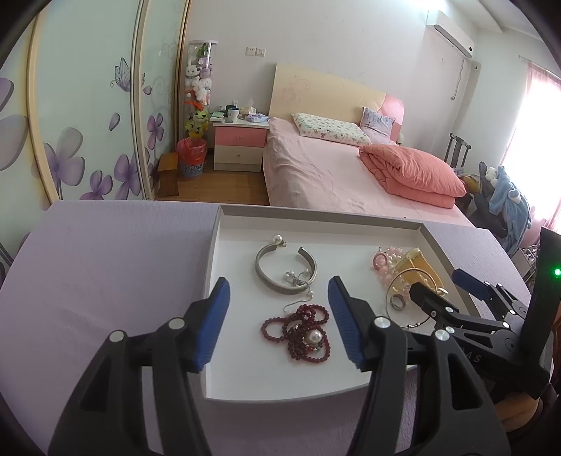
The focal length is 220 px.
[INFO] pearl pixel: (315, 336)
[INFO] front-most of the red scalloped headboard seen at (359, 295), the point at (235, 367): Not visible
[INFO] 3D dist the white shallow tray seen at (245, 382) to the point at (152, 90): 1623 mm
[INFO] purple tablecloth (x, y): (104, 273)
